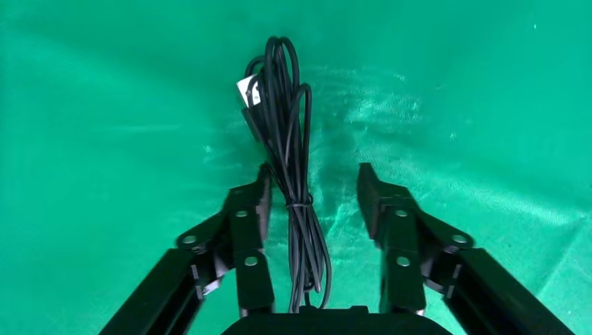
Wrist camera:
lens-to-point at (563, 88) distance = 17.1cm.
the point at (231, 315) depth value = 19.7cm.
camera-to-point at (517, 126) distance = 17.5cm.
